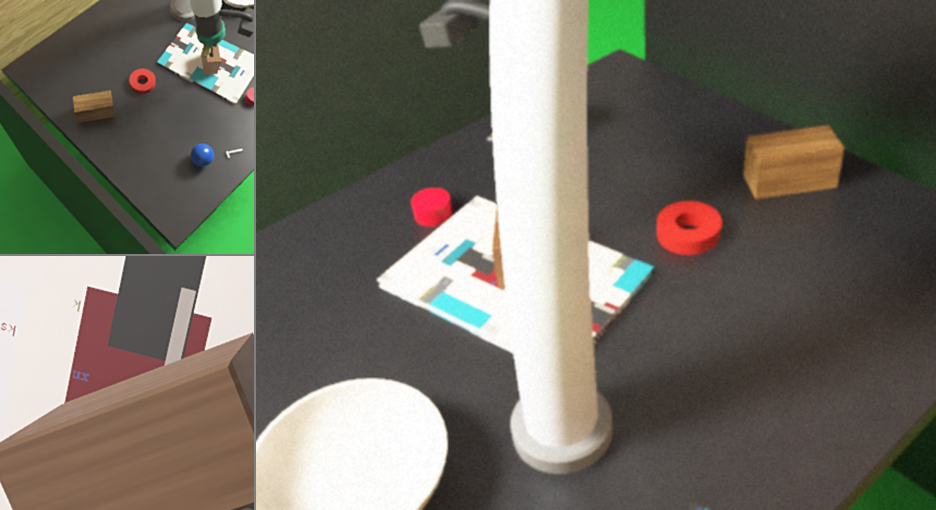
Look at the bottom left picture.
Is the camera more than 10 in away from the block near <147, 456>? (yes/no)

no

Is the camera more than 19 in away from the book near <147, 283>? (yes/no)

no

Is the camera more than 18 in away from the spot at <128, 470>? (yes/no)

no

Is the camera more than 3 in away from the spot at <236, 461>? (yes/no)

yes

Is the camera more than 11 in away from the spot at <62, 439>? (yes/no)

no

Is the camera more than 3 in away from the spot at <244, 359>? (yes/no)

yes

